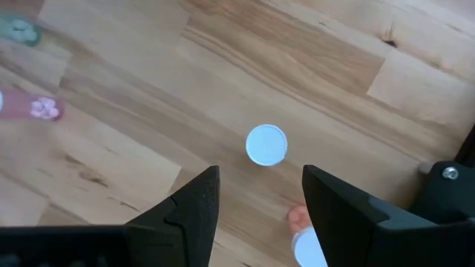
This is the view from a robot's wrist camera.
How far must the arm move sideways so the gripper is aligned with the white-capped bottle located at x=266, y=144, in cm?
Answer:
right: 0.5 cm
Along the gripper's forward direction, how far do the fingertips have left to the white-capped bottle located at x=266, y=144?
A. 2.3 cm B. 4.3 cm
Answer:
B
